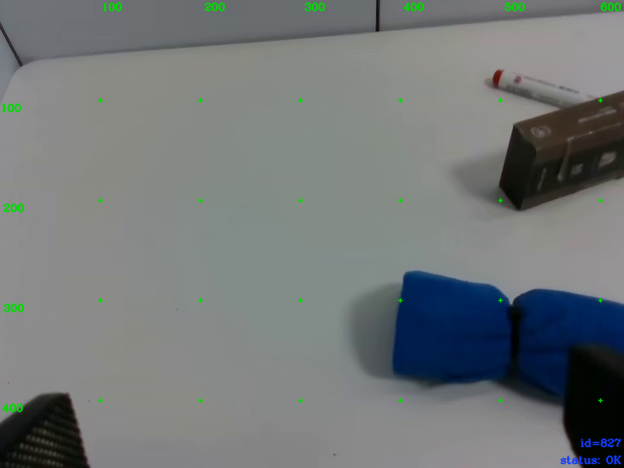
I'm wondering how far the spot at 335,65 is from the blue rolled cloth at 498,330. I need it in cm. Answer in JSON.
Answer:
{"answer_cm": 36.6}
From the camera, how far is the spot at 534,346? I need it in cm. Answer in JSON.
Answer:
{"answer_cm": 28.7}
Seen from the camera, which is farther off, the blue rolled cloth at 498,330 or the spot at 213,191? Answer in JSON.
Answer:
{"answer": "spot at 213,191"}
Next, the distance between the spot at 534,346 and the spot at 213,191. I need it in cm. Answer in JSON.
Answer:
{"answer_cm": 28.8}
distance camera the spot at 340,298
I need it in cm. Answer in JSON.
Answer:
{"answer_cm": 36.1}
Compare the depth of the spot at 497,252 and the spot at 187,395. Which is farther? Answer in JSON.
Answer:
{"answer": "spot at 497,252"}
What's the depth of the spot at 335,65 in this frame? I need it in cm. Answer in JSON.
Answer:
{"answer_cm": 55.7}
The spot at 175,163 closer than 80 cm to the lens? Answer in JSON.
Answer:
{"answer": true}
